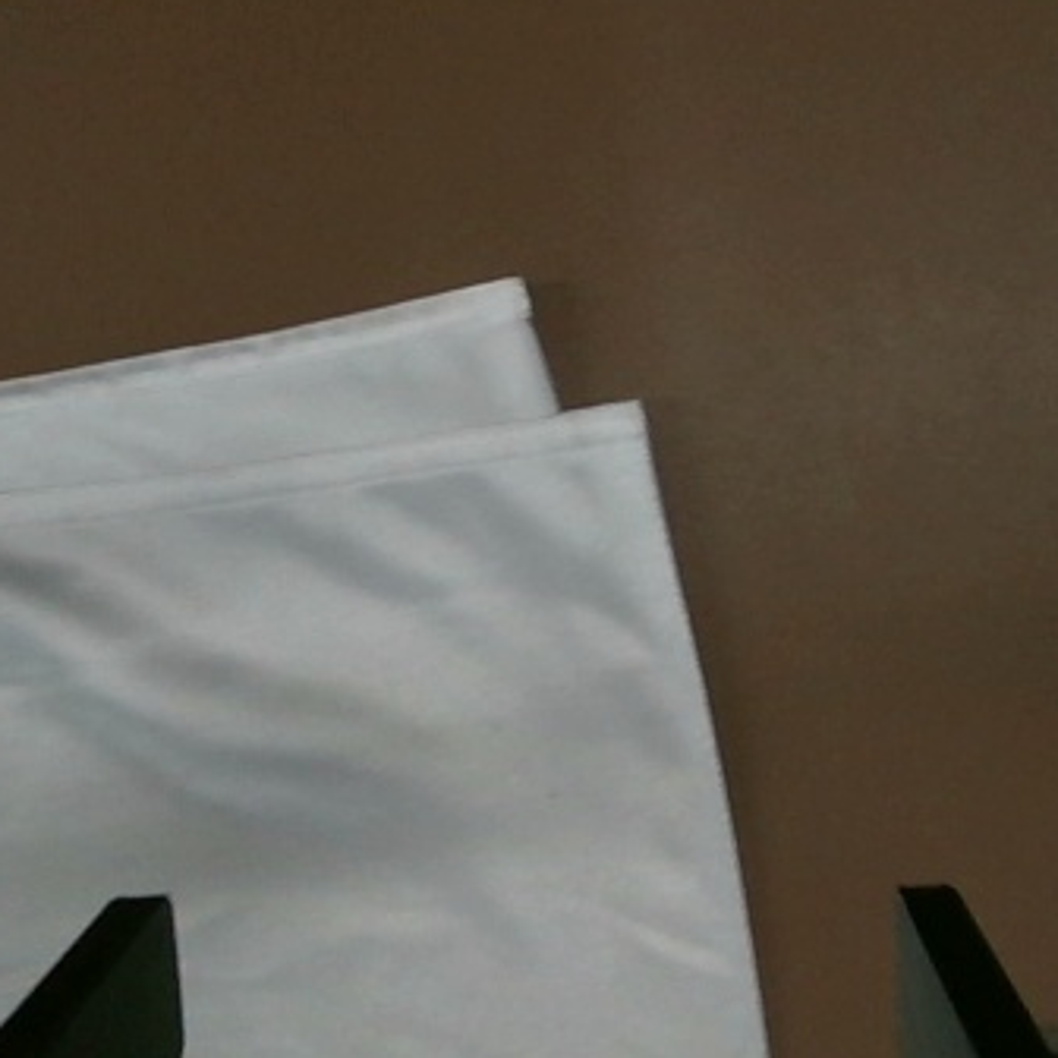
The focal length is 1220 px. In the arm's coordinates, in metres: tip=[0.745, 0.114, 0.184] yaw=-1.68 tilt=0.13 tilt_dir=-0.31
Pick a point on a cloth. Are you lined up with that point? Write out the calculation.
Cloth: pixel (448, 363)
Going straight down, the gripper lands at: (561, 685)
Offset right in the image: about -0.029 m
Offset up in the image: about 0.091 m
Image right, in the arm's axes = (cos(yaw), sin(yaw)) = (cos(-1.68), sin(-1.68)) = (-0.109, -0.994)
Image up, in the arm's axes = (-sin(yaw), cos(yaw)) = (0.994, -0.109)
Move = offset right * image right + offset up * image up = -0.029 * (-0.109, -0.994) + 0.091 * (0.994, -0.109) = (0.094, 0.019) m
New position = tip + move = (0.745, 0.114) + (0.094, 0.019) = (0.839, 0.133) m
Distance to move = sqrt(0.094^2 + 0.019^2) = 0.096 m
Lined up (within 0.02 m)? 0.096 >= 0.02, so no
